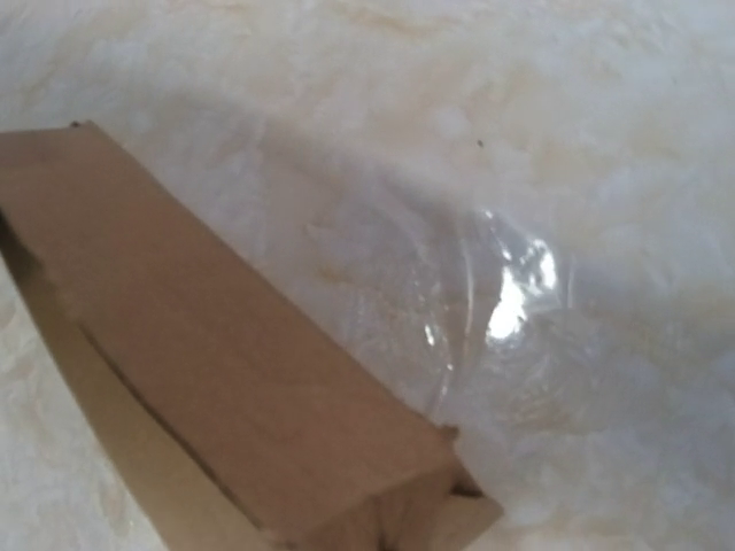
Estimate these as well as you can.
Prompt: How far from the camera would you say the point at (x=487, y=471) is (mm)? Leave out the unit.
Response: 203

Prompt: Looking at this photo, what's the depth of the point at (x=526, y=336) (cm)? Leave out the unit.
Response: 21.3

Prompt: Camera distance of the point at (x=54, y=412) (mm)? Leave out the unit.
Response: 270

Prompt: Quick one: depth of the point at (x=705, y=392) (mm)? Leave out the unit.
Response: 187

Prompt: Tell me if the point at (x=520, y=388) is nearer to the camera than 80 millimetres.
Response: nope

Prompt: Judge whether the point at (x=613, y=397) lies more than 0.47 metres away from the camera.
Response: nope

